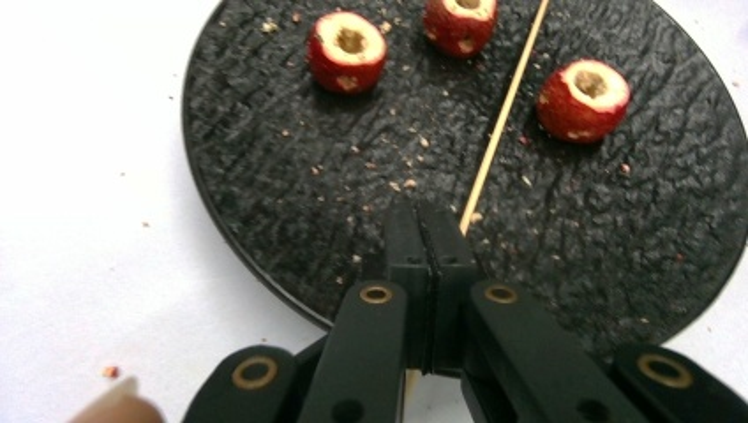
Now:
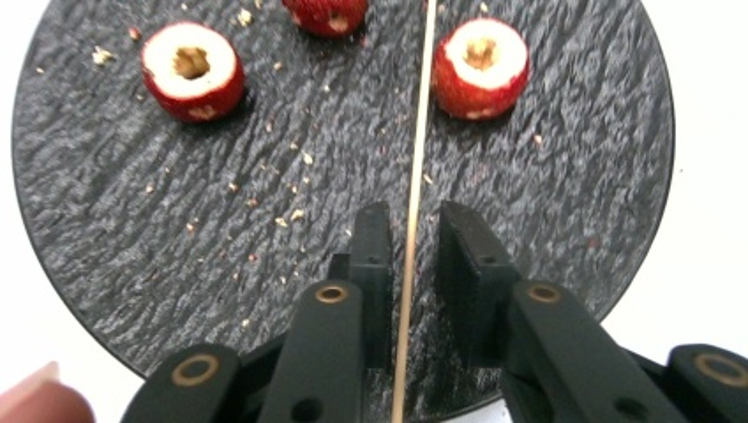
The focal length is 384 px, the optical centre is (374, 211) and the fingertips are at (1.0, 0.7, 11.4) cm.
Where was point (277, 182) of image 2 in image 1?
[395, 154]
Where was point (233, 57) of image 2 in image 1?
[383, 46]
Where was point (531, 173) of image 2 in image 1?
[619, 193]
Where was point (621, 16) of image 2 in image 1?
[703, 86]
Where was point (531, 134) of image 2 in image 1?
[619, 163]
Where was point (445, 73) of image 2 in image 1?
[559, 92]
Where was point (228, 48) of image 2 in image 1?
[380, 39]
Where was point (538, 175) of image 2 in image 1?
[626, 196]
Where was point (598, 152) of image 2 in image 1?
[682, 186]
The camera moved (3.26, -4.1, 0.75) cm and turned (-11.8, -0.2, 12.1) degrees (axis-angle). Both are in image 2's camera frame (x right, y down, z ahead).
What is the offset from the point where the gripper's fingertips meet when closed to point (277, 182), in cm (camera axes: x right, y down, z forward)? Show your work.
Match in image 1: (395, 154)
Lens distortion: small
Corrected for the turn = (395, 154) rotated by (11.8, 0.2, -12.1) degrees = (376, 66)
Parallax in y = 66 - 182 = -116 px
Pixels from centre = 66 - 211 = -145 px
Depth = (focal length × move down - pixels from centre × move ahead) / parallax = (384 × (-4.1) - (-145) × 0.75) / (-116) = (-1574.4 - (-108.75)) / (-116) = -1465.65 / (-116) = 12.6 cm
Right of the camera = (x - centre x) × depth / focal length = (277 - 374) × 12.6 / 384 = -3.2 cm
Down from the camera = (y - centre y) × depth / focal length = (182 - 211) × 12.6 / 384 = -1.0 cm
From the fingertips = (right, down, depth) - fingertips = (-3.2, -1.0, 12.6) - (1.0, 0.7, 11.4) = (-4.2, -1.7, 1.2) cm
Between the fingers? no
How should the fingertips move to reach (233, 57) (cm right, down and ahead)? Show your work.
Match in image 1: (383, 46)
Lens distortion: small
Corrected for the turn = (383, 46) rotated by (11.8, 0.2, -12.1) degrees = (337, -56)
Parallax in y = -56 - 57 = -113 px
Pixels from centre = -56 - 211 = -267 px
Depth = (focal length × move down - pixels from centre × move ahead) / parallax = (384 × (-4.1) - (-267) × 0.75) / (-113) = (-1574.4 - (-200.25)) / (-113) = -1374.15 / (-113) = 12.2 cm
Right of the camera = (x - centre x) × depth / focal length = (233 - 374) × 12.2 / 384 = -4.5 cm
Down from the camera = (y - centre y) × depth / focal length = (57 - 211) × 12.2 / 384 = -4.9 cm
From the fingertips = (right, down, depth) - fingertips = (-4.5, -4.9, 12.2) - (1.0, 0.7, 11.4) = (-5.5, -5.6, 0.8) cm
Between the fingers? no
